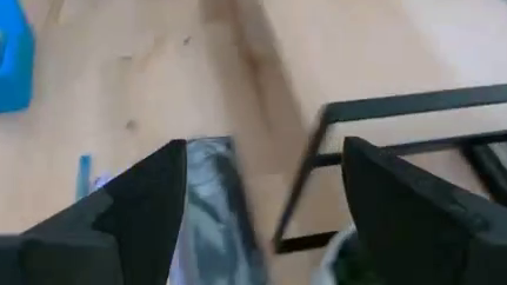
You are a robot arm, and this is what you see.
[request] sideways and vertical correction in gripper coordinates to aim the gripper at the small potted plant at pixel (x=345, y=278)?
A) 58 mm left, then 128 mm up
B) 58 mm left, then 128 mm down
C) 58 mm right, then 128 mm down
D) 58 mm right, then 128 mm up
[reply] C) 58 mm right, then 128 mm down
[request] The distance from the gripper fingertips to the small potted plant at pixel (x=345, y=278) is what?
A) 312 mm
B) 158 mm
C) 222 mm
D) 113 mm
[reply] B) 158 mm
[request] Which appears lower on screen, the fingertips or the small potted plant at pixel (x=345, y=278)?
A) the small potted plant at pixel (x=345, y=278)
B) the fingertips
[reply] A) the small potted plant at pixel (x=345, y=278)
